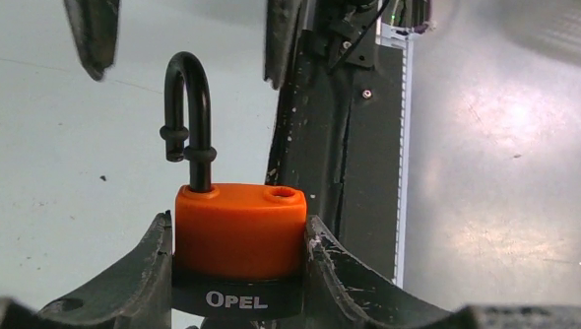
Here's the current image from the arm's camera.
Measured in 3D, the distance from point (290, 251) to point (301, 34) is 367 millimeters.
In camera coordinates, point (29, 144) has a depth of 349 millimeters.
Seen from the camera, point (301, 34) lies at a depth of 457 millimeters.
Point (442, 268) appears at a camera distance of 423 millimeters.
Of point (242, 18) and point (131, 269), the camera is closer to point (131, 269).
